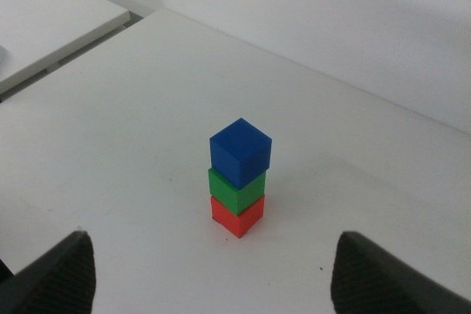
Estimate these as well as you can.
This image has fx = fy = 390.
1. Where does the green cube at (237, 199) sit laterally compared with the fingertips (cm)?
Estimate: 4.6 cm right.
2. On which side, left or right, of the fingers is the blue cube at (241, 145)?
I'm going with right.
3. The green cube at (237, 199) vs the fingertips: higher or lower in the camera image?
In the camera image, the green cube at (237, 199) appears higher than the fingertips.
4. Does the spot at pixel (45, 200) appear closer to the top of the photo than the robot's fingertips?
Yes.
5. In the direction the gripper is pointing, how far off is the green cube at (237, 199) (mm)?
About 319 mm, forward only.
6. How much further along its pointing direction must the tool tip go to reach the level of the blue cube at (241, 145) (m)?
Around 0.311 m to go.
